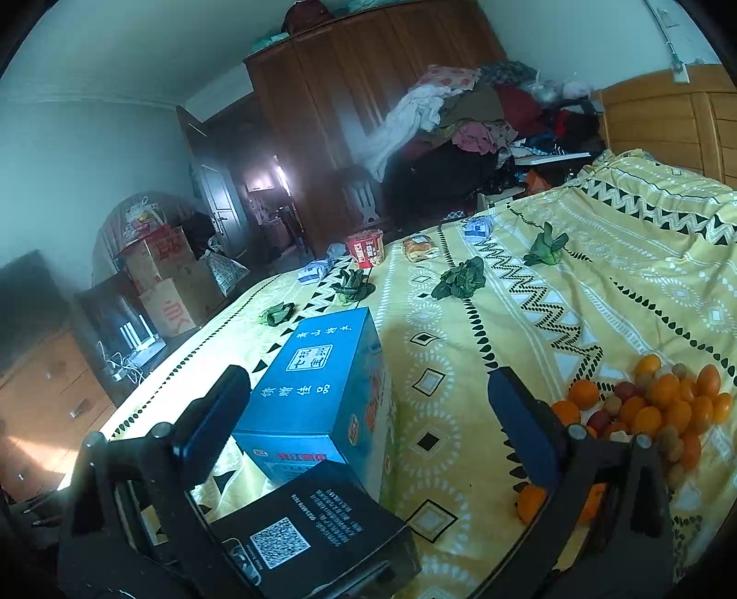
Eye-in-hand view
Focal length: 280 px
What's the camera's distance to pixel column 370, row 67 in centimeters? Roughly is fine. Approx. 155 centimetres.
Based on this photo, what's the distance between pixel column 250, row 239 and pixel column 218, row 489 in centimeters? Roughly is fine. Approx. 264 centimetres.
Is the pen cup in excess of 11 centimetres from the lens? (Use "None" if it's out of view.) None
